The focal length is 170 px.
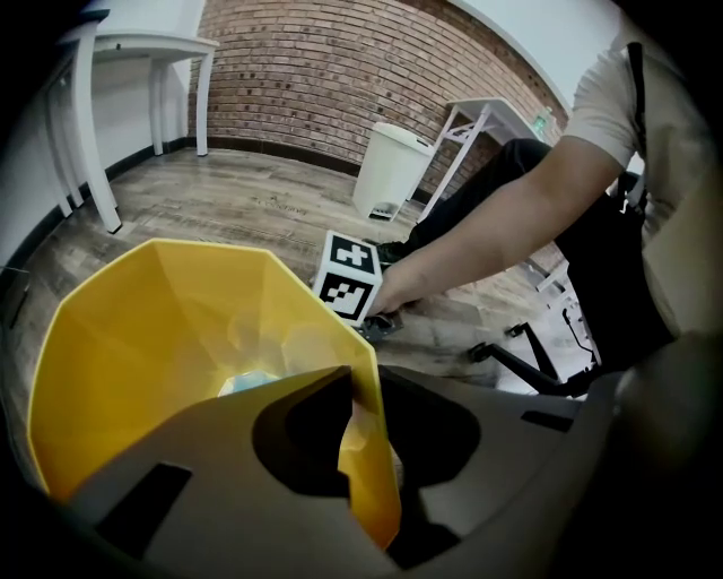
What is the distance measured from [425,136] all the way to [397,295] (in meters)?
1.300

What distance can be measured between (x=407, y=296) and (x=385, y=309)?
3.5 centimetres

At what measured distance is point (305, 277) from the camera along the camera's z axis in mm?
460

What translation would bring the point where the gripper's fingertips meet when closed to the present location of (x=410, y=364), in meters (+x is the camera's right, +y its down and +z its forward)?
(0.116, 0.151, 0.293)

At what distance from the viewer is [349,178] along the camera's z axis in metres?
1.087

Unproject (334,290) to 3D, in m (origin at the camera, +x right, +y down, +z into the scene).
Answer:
(-0.027, 0.005, 0.169)

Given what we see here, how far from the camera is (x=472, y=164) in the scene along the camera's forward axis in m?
1.009

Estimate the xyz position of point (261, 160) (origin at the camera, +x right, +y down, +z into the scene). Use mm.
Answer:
(-666, -829, 887)

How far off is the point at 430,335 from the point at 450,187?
1262 mm

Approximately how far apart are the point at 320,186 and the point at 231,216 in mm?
530

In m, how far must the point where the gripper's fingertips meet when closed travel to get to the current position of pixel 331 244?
0.127

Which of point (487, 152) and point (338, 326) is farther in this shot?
point (487, 152)

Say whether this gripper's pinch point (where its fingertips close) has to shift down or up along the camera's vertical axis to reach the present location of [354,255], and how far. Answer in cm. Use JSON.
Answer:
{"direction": "up", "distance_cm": 8.6}

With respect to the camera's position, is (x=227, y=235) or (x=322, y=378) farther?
(x=227, y=235)

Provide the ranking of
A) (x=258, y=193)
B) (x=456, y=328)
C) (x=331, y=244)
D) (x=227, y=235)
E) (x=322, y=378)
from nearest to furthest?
(x=322, y=378), (x=331, y=244), (x=227, y=235), (x=456, y=328), (x=258, y=193)

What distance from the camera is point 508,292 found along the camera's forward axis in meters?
0.895

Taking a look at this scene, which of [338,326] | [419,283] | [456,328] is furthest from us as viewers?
[456,328]

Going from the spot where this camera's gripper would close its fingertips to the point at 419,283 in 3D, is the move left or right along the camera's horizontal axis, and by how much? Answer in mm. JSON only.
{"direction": "right", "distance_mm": 67}

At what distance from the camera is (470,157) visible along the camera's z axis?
0.974 metres

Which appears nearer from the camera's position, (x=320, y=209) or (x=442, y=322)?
(x=442, y=322)

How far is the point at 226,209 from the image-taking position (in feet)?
1.684

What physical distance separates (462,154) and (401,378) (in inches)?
39.21

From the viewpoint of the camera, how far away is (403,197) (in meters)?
0.737

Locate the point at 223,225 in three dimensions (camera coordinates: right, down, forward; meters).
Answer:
(-0.466, -0.198, 0.463)

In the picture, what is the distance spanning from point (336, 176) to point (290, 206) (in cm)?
55.8

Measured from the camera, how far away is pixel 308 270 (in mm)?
479

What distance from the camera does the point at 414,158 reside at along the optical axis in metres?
0.566
